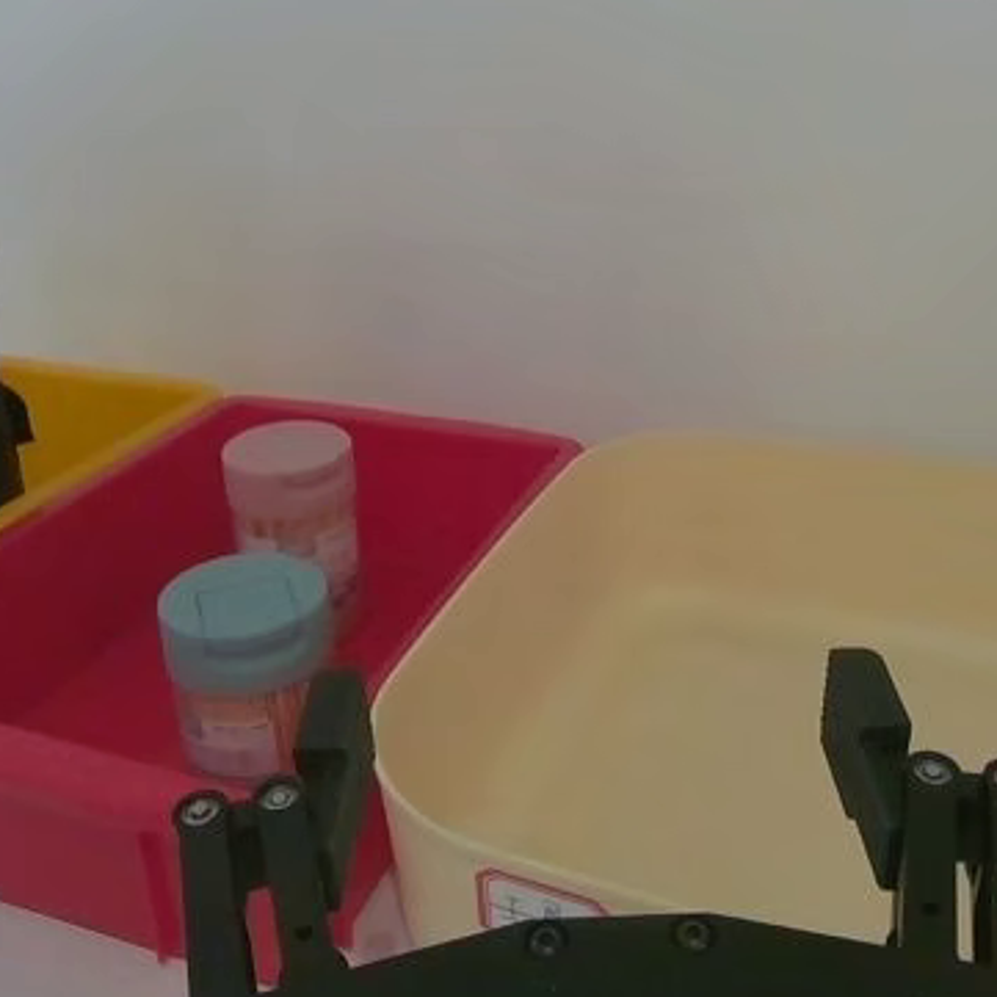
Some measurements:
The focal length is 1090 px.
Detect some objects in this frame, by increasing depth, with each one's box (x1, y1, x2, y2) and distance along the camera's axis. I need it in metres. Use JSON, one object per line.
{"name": "jar with blue lid", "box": [157, 552, 334, 782], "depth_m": 0.299}
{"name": "jar with pink lid", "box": [221, 420, 359, 621], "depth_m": 0.397}

